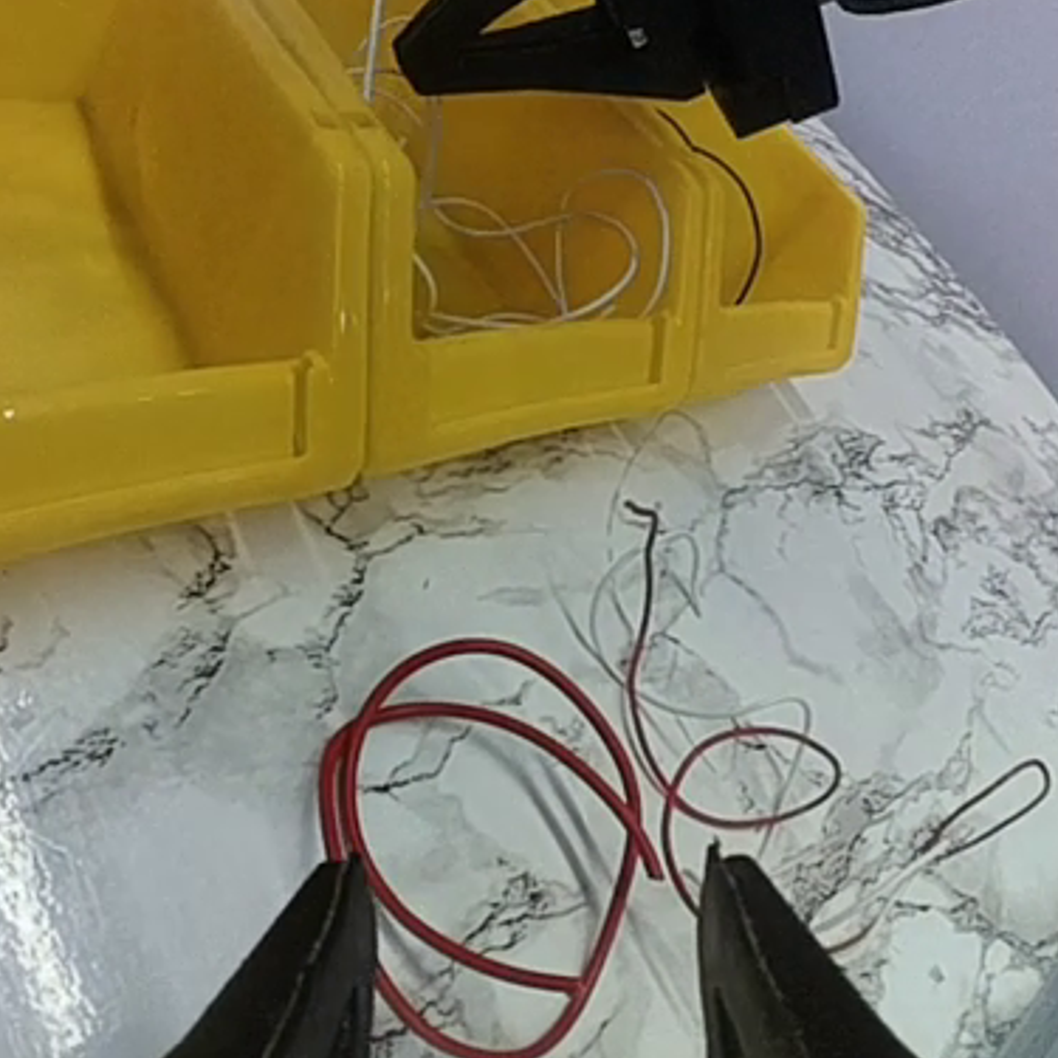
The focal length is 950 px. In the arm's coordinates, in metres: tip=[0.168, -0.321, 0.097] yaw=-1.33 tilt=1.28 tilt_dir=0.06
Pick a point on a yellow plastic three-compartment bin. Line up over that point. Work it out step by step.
Yellow plastic three-compartment bin: pixel (74, 235)
Spot straight below the gripper: (283, 1005)
Error right in the picture: about -0.093 m
Error up in the picture: about 0.172 m
Picture right, in the arm's axes = (cos(yaw), sin(yaw)) = (cos(-1.33), sin(-1.33)) = (0.238, -0.971)
Picture up, in the arm's axes = (-sin(yaw), cos(yaw)) = (0.971, 0.238)
Move = error right * picture right + error up * picture up = -0.093 * (0.238, -0.971) + 0.172 * (0.971, 0.238) = (0.145, 0.131) m
Goal = tip + move = (0.168, -0.321) + (0.145, 0.131) = (0.313, -0.190) m
Length of the move = sqrt(0.145^2 + 0.131^2) = 0.195 m
Lined up to begin with (within 0.02 m)? 0.195 >= 0.02, so no
